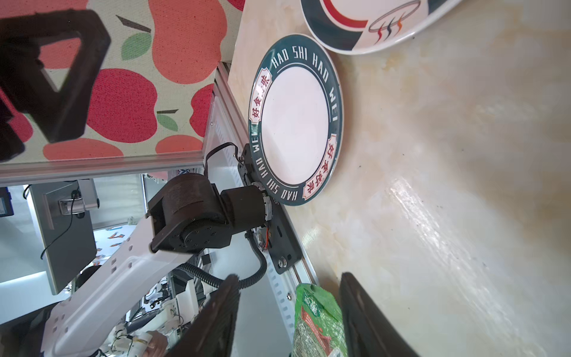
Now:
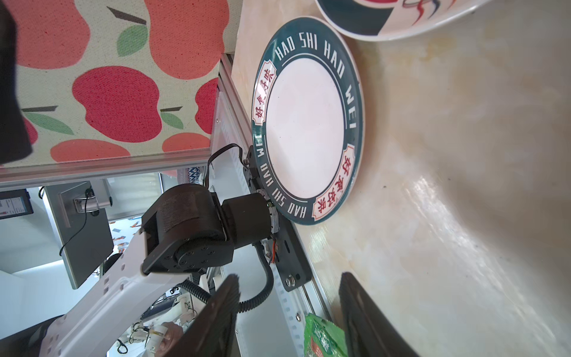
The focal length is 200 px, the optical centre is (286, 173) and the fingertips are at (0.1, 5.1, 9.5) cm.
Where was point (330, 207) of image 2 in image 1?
[317, 186]
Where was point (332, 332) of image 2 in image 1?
[320, 297]
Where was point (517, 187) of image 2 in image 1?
[445, 156]
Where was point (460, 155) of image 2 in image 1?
[410, 136]
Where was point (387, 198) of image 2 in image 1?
[362, 175]
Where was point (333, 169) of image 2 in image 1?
[319, 156]
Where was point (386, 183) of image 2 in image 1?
[360, 163]
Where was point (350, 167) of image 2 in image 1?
[333, 151]
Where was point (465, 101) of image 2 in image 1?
[412, 98]
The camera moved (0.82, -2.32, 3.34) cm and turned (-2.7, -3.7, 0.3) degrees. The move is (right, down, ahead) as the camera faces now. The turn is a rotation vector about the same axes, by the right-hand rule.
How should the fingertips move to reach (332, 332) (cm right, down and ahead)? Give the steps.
Match in image 1: (320, 297)
Lens distortion: small
Corrected for the turn = (320, 297) rotated by (2.7, 3.7, -0.3) degrees = (333, 286)
Shift in y = 286 - 332 = -46 px
Pixels from centre = 286 - 173 = 113 px
Depth = (focal length * move down - pixels from centre * move ahead) / shift = (200 * (-2.32) - 113 * 3.34) / (-46) = (-464 - 377.42) / (-46) = -841.42 / (-46) = 18.3 cm
Right of the camera ~ 4.2 cm
Down from the camera ~ 13.6 cm
Offset = (right, down, depth) - fingertips = (4.2, 13.6, 18.3) - (0.1, 5.1, 9.5) = (4.1, 8.5, 8.8) cm
Between the fingers? no
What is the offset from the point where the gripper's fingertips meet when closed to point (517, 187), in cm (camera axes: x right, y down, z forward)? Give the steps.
Match in image 1: (445, 156)
Lens distortion: small
Corrected for the turn = (445, 156) rotated by (2.7, 3.7, -0.3) degrees = (468, 144)
Shift in x = 468 - 517 = -49 px
Pixels from centre = 468 - 286 = 182 px
Depth = (focal length * move right - pixels from centre * move ahead) / shift = (200 * 0.82 - 182 * 3.34) / (-49) = (164 - 607.88) / (-49) = -443.88 / (-49) = 9.1 cm
Right of the camera = (x - centre x) * depth / focal length = (517 - 286) * 9.1 / 200 = 10.5 cm
Down from the camera = (y - centre y) * depth / focal length = (187 - 173) * 9.1 / 200 = 0.6 cm
Offset = (right, down, depth) - fingertips = (10.5, 0.6, 9.1) - (0.1, 5.1, 9.5) = (10.4, -4.5, -0.4) cm
Between the fingers? no
